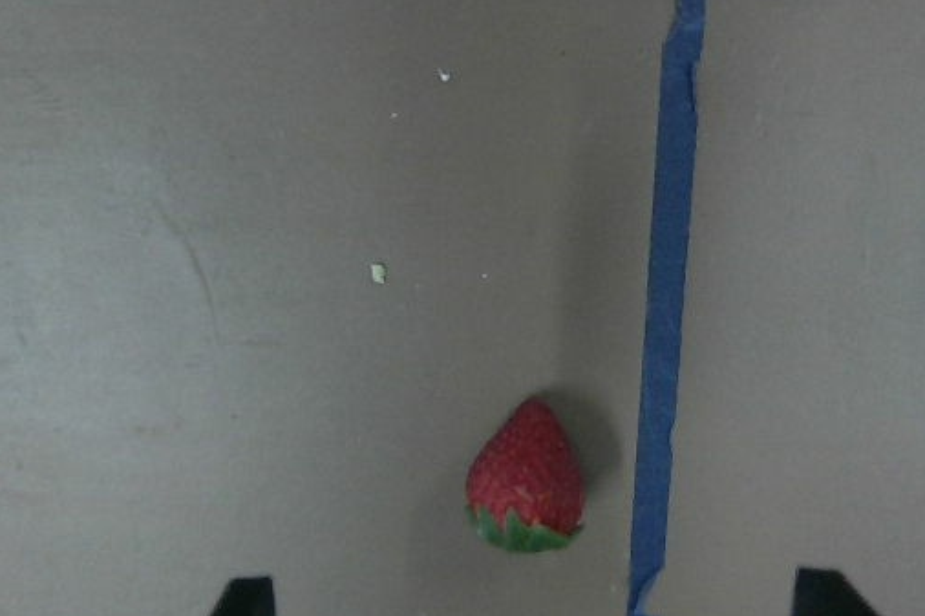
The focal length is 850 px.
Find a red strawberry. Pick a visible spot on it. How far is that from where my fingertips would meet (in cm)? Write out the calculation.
Where the fingertips would meet: pixel (529, 595), depth ≈ 16.0 cm
Red strawberry: pixel (525, 488), depth ≈ 20.4 cm
Ahead = object depth − fingertip depth = 20.4 − 16.0 = 4.4 cm
Right of the fingertips ≈ 0.2 cm
Down from the fingertips ≈ -1.0 cm
Total distance = √(ahead² + right² + down²) = √(4.4² + 0.2² + (-1.0)²) = 4.5 cm
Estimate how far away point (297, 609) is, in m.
0.239
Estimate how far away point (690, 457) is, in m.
0.229
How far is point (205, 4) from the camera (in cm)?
20.4
